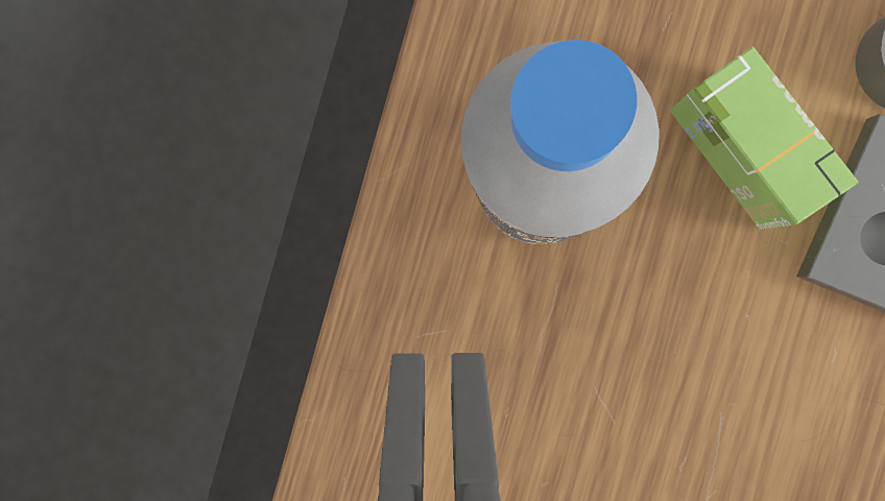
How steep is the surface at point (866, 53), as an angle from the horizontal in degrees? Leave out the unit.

90

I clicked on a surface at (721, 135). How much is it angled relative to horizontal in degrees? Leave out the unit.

89

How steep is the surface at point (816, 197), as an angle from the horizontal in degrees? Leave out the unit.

0

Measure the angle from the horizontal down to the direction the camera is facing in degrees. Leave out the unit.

84

